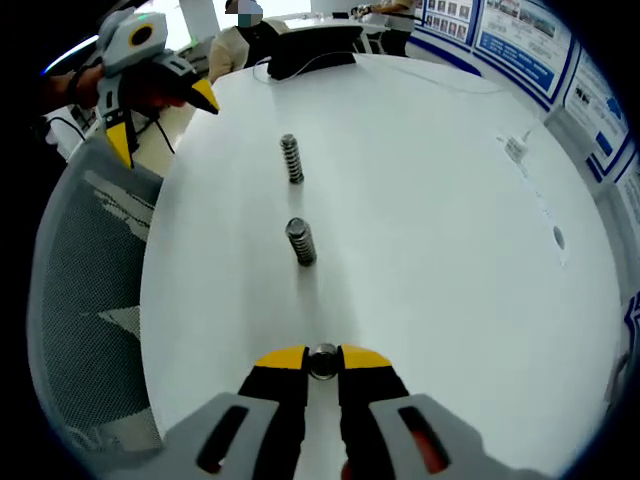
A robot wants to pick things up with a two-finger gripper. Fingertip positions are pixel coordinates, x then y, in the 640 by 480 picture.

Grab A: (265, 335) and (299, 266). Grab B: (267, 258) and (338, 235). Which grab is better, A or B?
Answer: B

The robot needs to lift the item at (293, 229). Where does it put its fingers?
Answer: [[284, 277], [319, 219]]

